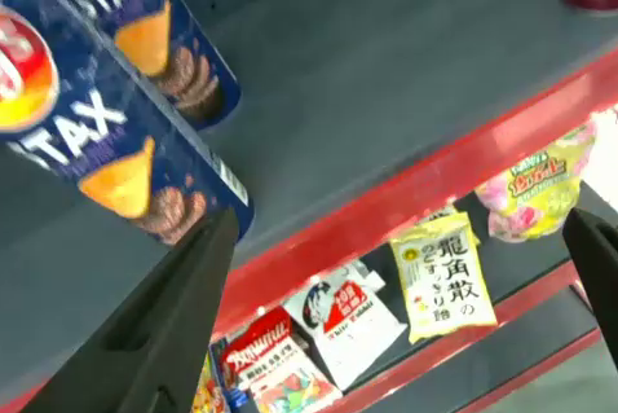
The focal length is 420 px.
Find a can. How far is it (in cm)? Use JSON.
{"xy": [60, 99], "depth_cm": 17.5}
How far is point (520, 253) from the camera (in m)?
0.67
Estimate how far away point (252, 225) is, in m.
0.29
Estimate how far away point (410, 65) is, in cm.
32.6
